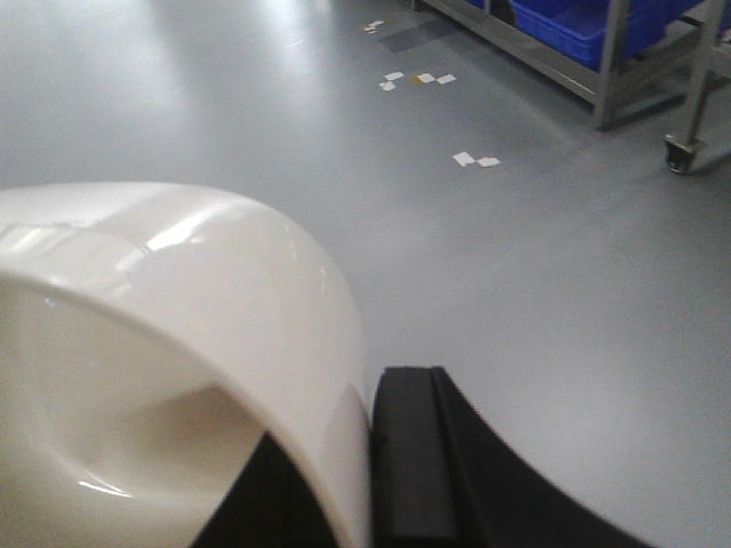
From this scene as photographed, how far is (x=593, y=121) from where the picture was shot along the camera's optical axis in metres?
1.78

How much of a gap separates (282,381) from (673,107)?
1992 mm

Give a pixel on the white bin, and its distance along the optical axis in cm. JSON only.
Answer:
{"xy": [170, 308], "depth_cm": 9.4}

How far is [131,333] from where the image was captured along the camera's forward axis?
0.543 ft

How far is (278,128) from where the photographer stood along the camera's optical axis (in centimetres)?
208.9

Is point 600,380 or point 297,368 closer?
point 297,368

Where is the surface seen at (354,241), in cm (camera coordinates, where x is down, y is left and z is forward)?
(-4.2, 2.5, 158.4)

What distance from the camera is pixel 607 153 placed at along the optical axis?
5.469 ft

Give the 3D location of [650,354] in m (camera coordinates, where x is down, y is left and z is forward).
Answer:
(0.204, -0.595, 1.183)

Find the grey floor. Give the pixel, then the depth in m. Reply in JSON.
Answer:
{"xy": [548, 262], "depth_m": 1.409}

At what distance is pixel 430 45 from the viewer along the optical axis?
2.35 m

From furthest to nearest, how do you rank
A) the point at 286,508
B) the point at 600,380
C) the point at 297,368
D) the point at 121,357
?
the point at 600,380 > the point at 121,357 > the point at 297,368 > the point at 286,508

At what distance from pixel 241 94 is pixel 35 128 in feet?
2.92

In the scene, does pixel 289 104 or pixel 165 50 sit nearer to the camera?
pixel 289 104

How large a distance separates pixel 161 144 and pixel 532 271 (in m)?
1.46

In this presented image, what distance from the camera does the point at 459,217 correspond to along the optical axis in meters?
1.58

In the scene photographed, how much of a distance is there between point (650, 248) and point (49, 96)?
256.3 centimetres

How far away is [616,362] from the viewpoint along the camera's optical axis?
46.61 inches

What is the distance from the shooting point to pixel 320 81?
2.29 meters
